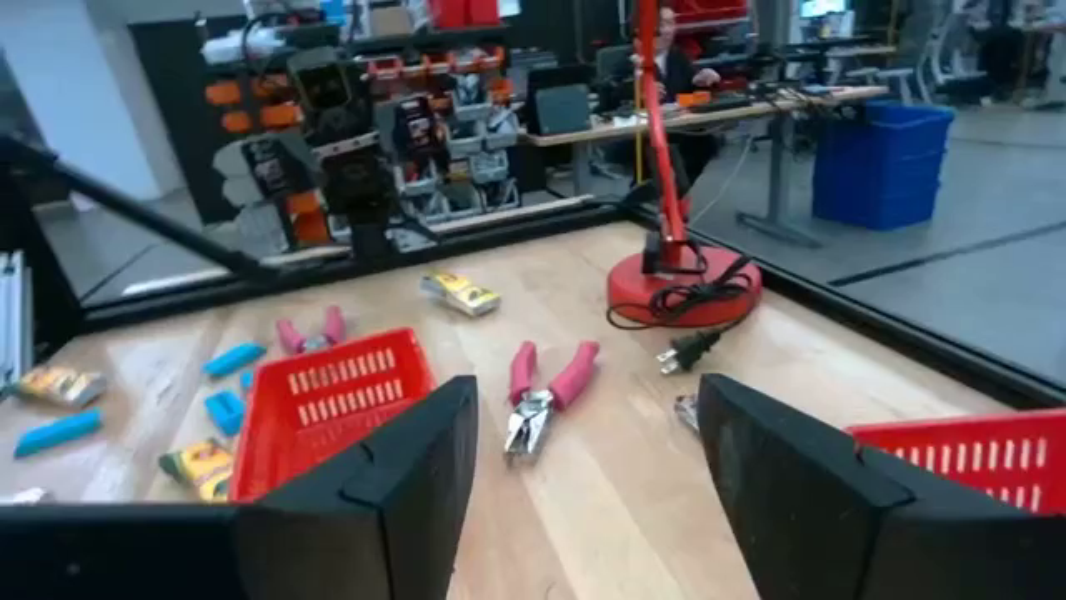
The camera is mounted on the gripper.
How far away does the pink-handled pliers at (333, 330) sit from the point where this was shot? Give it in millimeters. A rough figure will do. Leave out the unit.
510
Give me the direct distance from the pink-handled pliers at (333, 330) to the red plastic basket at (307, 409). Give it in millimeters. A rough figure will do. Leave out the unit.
150
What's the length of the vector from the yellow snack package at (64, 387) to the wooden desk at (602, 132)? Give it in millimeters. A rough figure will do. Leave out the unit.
2009
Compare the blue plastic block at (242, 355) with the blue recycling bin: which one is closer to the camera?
blue plastic block
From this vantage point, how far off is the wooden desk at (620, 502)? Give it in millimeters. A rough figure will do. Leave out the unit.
297
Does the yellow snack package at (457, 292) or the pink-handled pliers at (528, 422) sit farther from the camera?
yellow snack package
